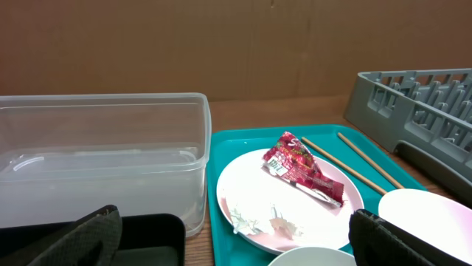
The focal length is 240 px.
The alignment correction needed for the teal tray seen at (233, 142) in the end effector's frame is 0.006 m left and 0.138 m down.
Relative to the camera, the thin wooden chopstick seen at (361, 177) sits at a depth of 0.362 m.
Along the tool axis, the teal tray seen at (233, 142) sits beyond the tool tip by 0.319 m.
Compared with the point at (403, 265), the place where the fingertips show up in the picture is higher.
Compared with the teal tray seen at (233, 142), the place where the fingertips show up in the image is lower.
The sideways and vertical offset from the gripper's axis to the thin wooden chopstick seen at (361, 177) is 0.190 m right and 0.147 m down.
